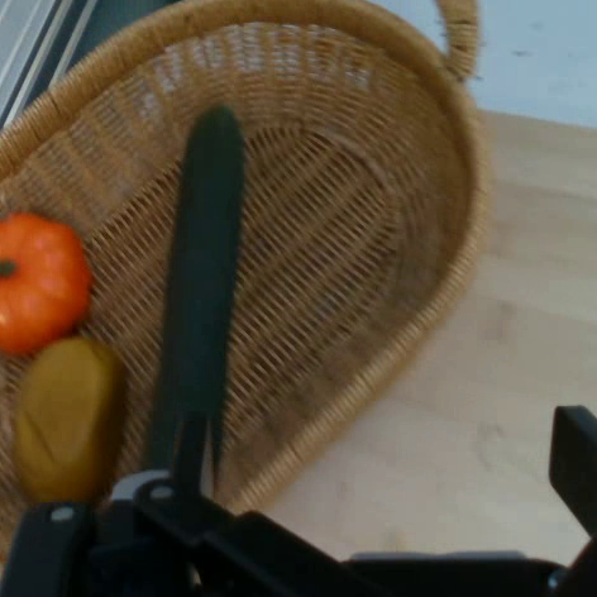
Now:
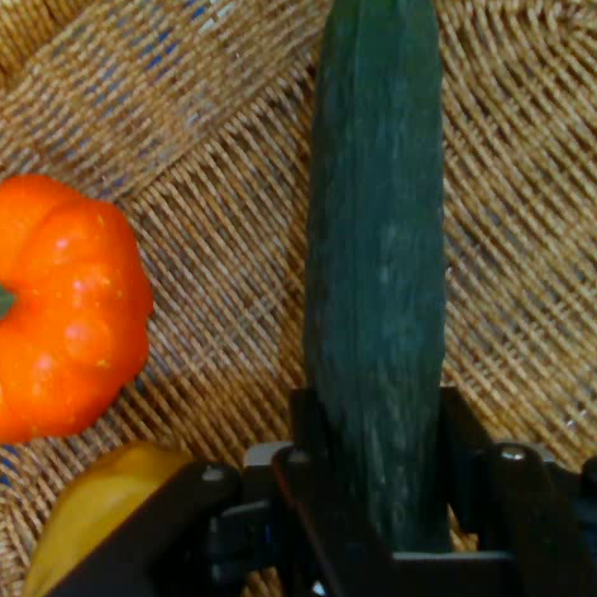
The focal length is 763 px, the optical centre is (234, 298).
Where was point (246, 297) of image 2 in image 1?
[144, 278]
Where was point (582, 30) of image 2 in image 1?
[310, 133]
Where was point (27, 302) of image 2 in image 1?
[22, 267]
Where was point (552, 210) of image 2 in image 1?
[297, 219]
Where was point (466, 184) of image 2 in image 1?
[255, 210]
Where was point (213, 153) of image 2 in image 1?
[127, 208]
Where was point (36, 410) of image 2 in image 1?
[25, 320]
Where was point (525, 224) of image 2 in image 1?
[284, 227]
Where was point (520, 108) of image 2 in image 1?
[281, 172]
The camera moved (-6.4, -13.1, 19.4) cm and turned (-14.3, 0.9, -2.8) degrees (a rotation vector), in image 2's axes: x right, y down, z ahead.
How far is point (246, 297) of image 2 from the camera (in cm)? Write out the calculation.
Match in image 1: (144, 278)
Lens distortion: small
With the camera's turn undone = (144, 278) rotated by (14.3, -0.9, 2.8) degrees = (134, 77)
Disparity in y = 77 − 297 = -220 px
Pixels from centre = 77 − 298 = -221 px
Depth = (focal length × move down − pixels from centre × move ahead) ÷ disparity = (763 × (-13.1) − (-221) × 19.4) ÷ (-220) = (-9995.3 − (-4287.4)) ÷ (-220) = -5707.9 ÷ (-220) = 25.9 cm
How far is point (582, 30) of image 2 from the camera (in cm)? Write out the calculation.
Match in image 1: (310, 133)
Lens distortion: small
With the camera's turn undone = (310, 133) rotated by (14.3, -0.9, 2.8) degrees = (318, -78)
Disparity in x = 318 − 582 = -264 px
Pixels from centre = 318 − 234 = 84 px
Depth = (focal length × move right − pixels from centre × move ahead) ÷ disparity = (763 × (-6.4) − 84 × 19.4) ÷ (-264) = (-4883.2 − 1629.6) ÷ (-264) = -6512.8 ÷ (-264) = 24.7 cm
